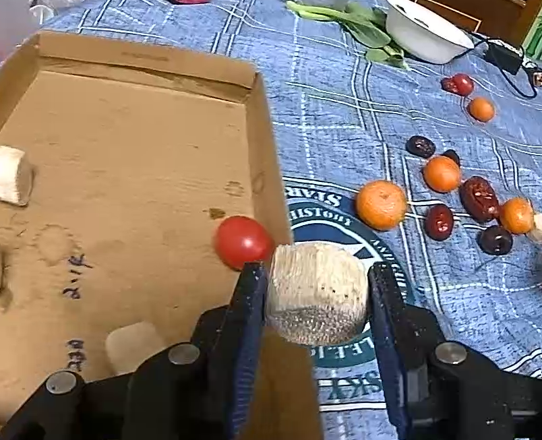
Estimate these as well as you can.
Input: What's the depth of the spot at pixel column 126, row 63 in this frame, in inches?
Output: Its depth is about 12.6 inches.
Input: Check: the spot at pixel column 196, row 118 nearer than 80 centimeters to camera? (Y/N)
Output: Y.
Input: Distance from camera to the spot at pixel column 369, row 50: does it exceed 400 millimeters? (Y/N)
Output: Y.
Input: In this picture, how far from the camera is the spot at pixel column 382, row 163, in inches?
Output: The spot at pixel column 382, row 163 sits about 13.5 inches away.
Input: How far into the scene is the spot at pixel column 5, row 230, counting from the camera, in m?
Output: That's 0.204 meters.
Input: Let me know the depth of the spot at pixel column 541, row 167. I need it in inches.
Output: Maybe 16.6 inches.
